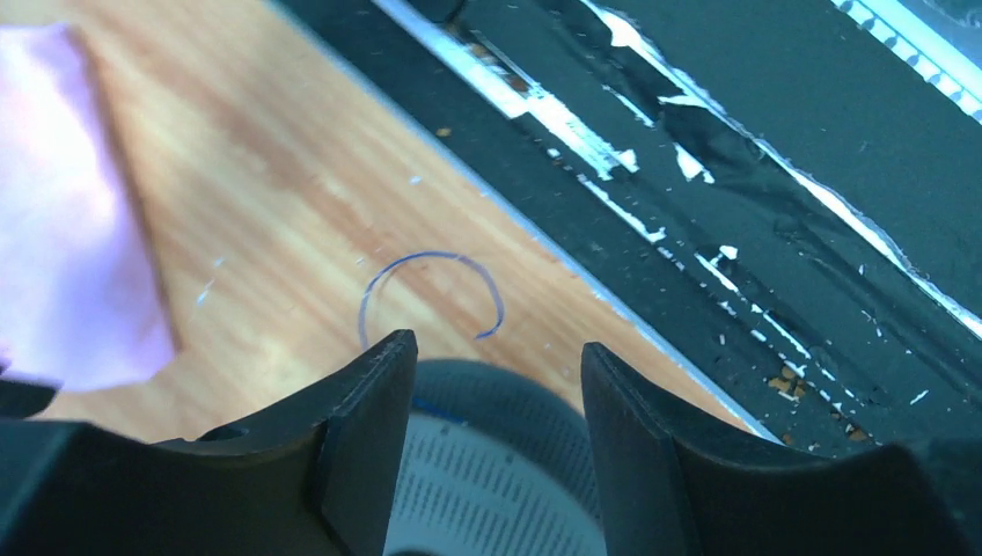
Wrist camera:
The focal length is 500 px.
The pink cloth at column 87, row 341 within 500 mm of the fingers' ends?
Yes.
